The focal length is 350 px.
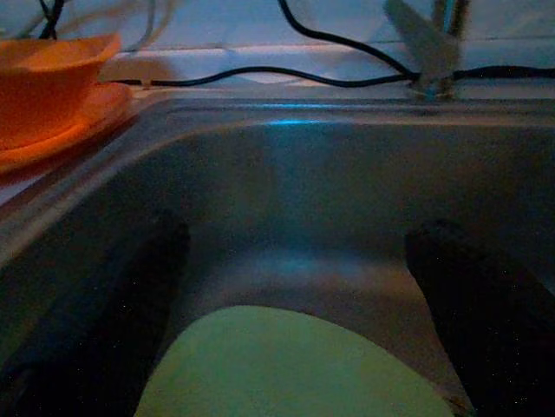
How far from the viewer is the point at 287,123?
304mm

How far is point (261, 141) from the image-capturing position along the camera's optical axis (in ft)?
1.016

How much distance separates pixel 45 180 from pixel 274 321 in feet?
0.722

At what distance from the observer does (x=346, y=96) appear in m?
0.339

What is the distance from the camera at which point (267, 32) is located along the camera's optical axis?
357mm

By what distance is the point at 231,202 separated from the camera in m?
0.320

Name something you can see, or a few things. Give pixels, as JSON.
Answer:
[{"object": "green plate", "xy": [294, 368]}]

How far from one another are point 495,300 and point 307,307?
11.35 inches

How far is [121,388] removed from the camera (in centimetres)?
6.5

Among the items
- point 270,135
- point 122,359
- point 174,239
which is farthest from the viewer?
point 270,135

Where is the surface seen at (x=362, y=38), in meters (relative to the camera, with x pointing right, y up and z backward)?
(0.080, 0.157, -0.335)

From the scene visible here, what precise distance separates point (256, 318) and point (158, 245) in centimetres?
26.3

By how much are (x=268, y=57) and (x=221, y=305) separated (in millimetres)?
258

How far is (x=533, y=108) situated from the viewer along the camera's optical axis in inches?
11.31

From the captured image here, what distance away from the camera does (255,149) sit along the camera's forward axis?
0.311m

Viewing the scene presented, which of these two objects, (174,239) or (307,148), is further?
(307,148)

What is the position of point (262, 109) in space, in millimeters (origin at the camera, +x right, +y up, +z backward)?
(-17, 85, -319)

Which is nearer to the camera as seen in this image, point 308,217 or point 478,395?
point 478,395
